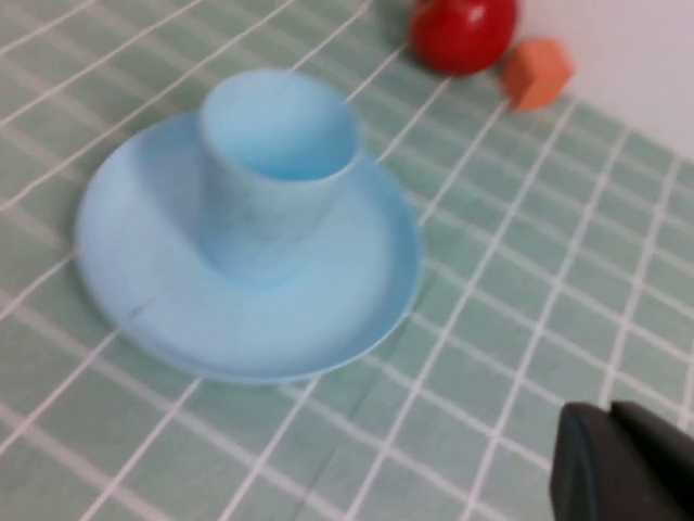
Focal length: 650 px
In reality, the cup is 7.0 cm wide.
Lengthwise, the cup comes in at around 11.3 cm.
In camera coordinates, the cup has a depth of 34.8 cm.
